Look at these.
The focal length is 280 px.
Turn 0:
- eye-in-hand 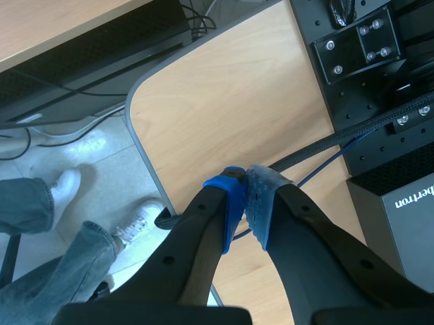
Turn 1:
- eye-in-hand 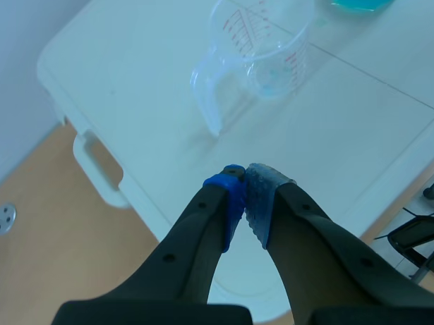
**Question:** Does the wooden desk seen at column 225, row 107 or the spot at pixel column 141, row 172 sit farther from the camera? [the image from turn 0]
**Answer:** The spot at pixel column 141, row 172

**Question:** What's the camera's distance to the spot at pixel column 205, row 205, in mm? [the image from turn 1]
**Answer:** ~94 millimeters

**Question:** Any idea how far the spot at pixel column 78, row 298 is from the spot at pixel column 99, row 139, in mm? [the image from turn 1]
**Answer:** ~365 millimeters

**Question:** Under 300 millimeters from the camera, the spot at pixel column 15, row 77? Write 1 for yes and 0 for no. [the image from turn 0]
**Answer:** 0

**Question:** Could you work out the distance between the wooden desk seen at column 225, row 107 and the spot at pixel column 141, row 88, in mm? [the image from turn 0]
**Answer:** ~105 millimeters

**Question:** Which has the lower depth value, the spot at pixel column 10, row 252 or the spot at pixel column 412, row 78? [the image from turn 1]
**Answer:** The spot at pixel column 412, row 78

